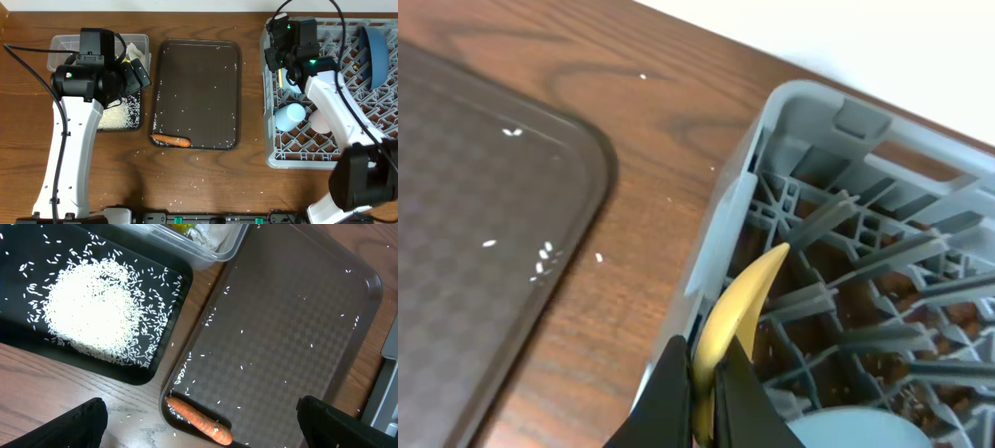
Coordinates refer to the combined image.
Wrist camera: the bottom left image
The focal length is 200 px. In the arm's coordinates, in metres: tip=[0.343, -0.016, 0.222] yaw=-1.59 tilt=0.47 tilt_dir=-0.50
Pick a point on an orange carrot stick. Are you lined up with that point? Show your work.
Orange carrot stick: pixel (198, 420)
Where the gripper would land: (166, 351)
Error right in the picture ≈ 0.049 m
Error up in the picture ≈ -0.109 m
Picture right, in the arm's axes = (cos(yaw), sin(yaw)) = (cos(-1.59), sin(-1.59)) = (-0.019, -1.000)
Picture up, in the arm's axes = (-sin(yaw), cos(yaw)) = (1.000, -0.019)
Move = error right × picture right + error up × picture up = 0.049 × (-0.019, -1.000) + (-0.109) × (1.000, -0.019) = (-0.110, -0.047) m
Target = tip + move = (0.343, -0.016) + (-0.110, -0.047) = (0.233, -0.063) m
Length of the move = √((-0.110)² + (-0.047)²) = 0.120 m
Lined up (within 0.02 m)? 0.120 ≥ 0.02, so no
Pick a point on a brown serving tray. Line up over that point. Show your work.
Brown serving tray: pixel (292, 317)
Where the gripper would land: (166, 351)
Error right in the picture ≈ 0.223 m
Error up in the picture ≈ 0.057 m
Picture right, in the arm's axes = (cos(yaw), sin(yaw)) = (cos(-1.59), sin(-1.59)) = (-0.019, -1.000)
Picture up, in the arm's axes = (-sin(yaw), cos(yaw)) = (1.000, -0.019)
Move = error right × picture right + error up × picture up = 0.223 × (-0.019, -1.000) + 0.057 × (1.000, -0.019) = (0.053, -0.224) m
Target = tip + move = (0.343, -0.016) + (0.053, -0.224) = (0.396, -0.240) m
Length of the move = √(0.053² + (-0.224)²) = 0.230 m
Lined up before the move (within 0.02 m)? 0.230 ≥ 0.02, so no
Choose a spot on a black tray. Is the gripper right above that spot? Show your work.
Black tray: pixel (164, 267)
Where the gripper would land: (166, 351)
Error right in the picture ≈ -0.002 m
Error up in the picture ≈ 0.130 m
Picture right, in the arm's axes = (cos(yaw), sin(yaw)) = (cos(-1.59), sin(-1.59)) = (-0.019, -1.000)
Picture up, in the arm's axes = (-sin(yaw), cos(yaw)) = (1.000, -0.019)
Move = error right × picture right + error up × picture up = -0.002 × (-0.019, -1.000) + 0.130 × (1.000, -0.019) = (0.130, 0.000) m
Target = tip + move = (0.343, -0.016) + (0.130, 0.000) = (0.473, -0.016) m
Length of the move = √(0.130² + 0.000²) = 0.130 m
Lined up (within 0.02 m)? 0.130 ≥ 0.02, so no
